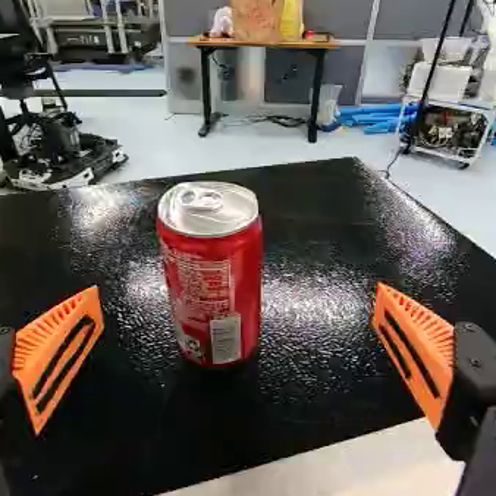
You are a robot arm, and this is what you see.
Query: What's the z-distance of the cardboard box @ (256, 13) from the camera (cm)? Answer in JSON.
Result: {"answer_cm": 220.0}
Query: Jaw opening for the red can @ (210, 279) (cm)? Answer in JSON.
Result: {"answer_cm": 5.5}
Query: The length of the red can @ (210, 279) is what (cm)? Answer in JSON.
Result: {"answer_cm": 11.3}
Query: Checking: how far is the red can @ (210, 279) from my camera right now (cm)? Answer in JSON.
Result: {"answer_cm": 18.4}
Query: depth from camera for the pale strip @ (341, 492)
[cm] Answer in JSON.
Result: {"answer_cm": 16.2}
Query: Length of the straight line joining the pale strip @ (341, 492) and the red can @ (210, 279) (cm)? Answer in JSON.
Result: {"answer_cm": 11.7}
